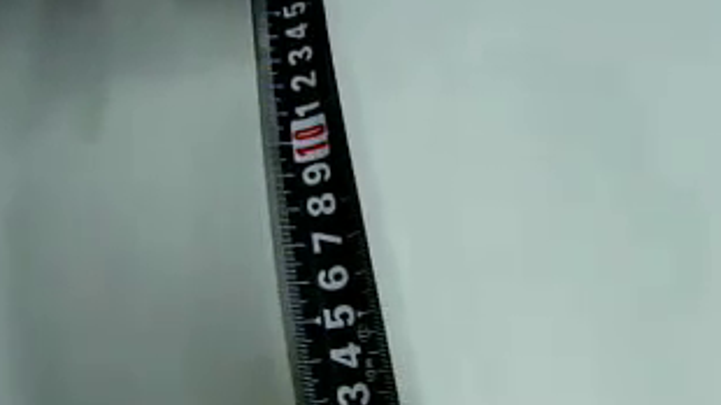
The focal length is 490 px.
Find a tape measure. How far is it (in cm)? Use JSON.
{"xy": [326, 273], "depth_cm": 12.5}
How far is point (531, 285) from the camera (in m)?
0.140
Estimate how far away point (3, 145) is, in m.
0.147
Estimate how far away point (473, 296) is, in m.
0.139
